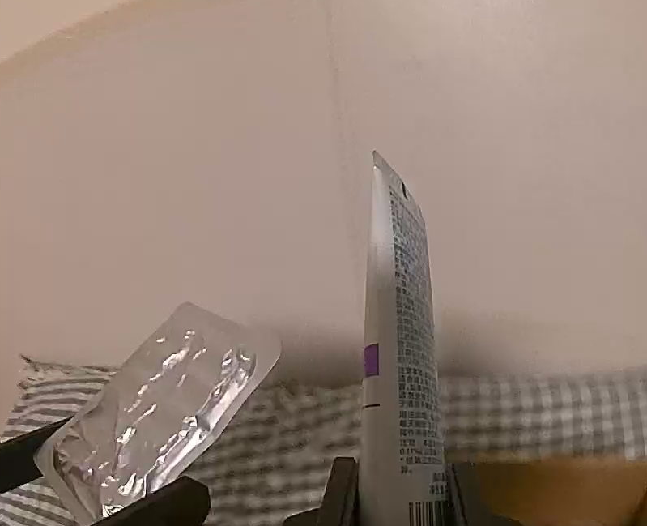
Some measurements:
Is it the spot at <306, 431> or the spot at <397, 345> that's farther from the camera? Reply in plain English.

I'd go with the spot at <306, 431>.

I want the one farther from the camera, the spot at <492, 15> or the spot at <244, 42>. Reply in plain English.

The spot at <244, 42>.

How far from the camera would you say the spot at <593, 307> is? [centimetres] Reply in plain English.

That's 43.5 cm.

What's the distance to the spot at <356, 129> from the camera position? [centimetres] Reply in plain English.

It's 42.3 cm away.

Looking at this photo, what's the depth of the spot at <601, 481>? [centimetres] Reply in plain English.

27.4 cm.

